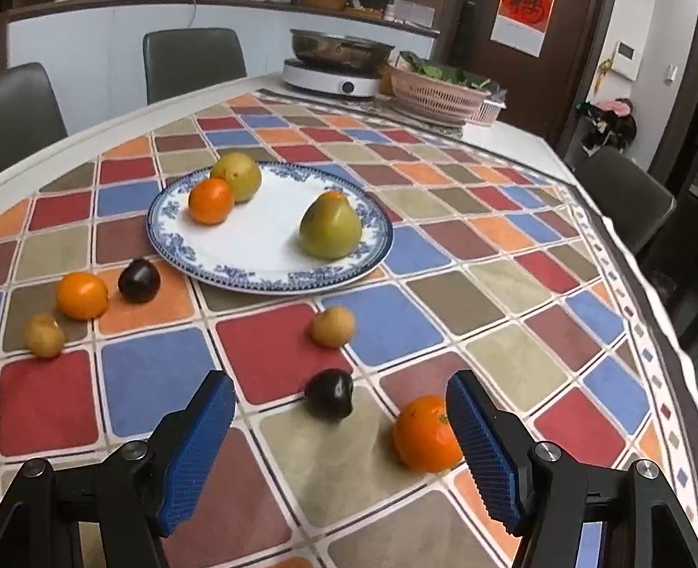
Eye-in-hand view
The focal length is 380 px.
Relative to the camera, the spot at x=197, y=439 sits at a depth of 8.2 centimeters.
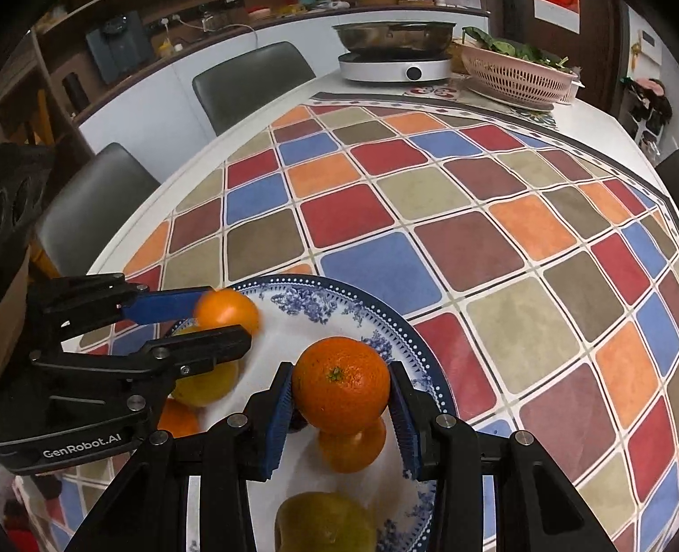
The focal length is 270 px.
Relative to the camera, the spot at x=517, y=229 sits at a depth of 19.1 centimeters.
